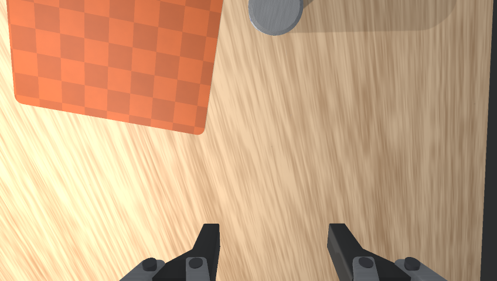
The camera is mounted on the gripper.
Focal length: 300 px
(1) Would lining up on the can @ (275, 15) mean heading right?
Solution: Yes
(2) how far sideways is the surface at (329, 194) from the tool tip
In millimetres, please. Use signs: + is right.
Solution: +126
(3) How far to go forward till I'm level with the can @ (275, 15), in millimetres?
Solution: 207
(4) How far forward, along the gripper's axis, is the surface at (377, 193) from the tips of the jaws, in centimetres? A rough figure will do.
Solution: 35
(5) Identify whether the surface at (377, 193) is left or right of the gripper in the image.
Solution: right
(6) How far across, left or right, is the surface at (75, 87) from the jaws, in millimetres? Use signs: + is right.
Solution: -268
